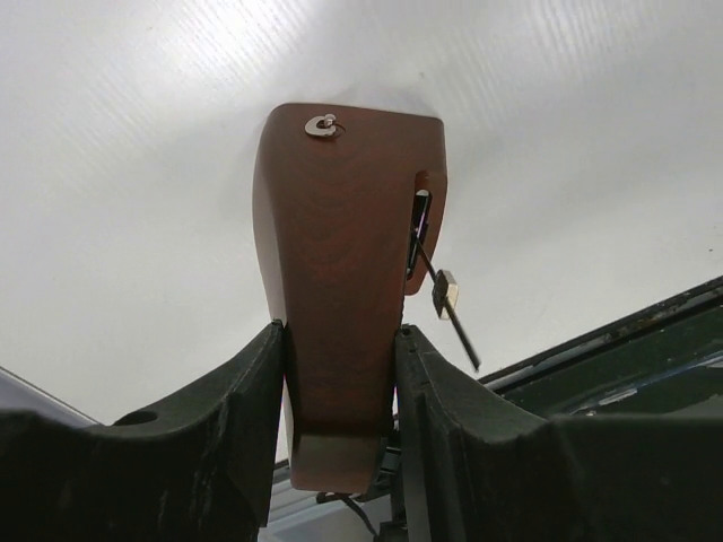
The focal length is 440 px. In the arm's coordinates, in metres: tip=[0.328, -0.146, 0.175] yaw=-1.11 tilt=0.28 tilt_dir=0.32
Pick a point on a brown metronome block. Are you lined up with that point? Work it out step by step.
Brown metronome block: pixel (340, 250)
Where the gripper would land: (345, 332)
Offset right in the picture ~ -0.001 m
Offset up in the picture ~ 0.021 m
Picture right, in the arm's axes = (cos(yaw), sin(yaw)) = (cos(-1.11), sin(-1.11)) = (0.445, -0.896)
Picture up, in the arm's axes = (-sin(yaw), cos(yaw)) = (0.896, 0.445)
Move = offset right * picture right + offset up * picture up = -0.001 * (0.445, -0.896) + 0.021 * (0.896, 0.445) = (0.018, 0.010) m
New position = tip + move = (0.328, -0.146) + (0.018, 0.010) = (0.346, -0.136) m
Length of the move = sqrt(0.018**2 + 0.010**2) = 0.021 m
Lined up (within 0.02 m)? 0.021 >= 0.02, so no
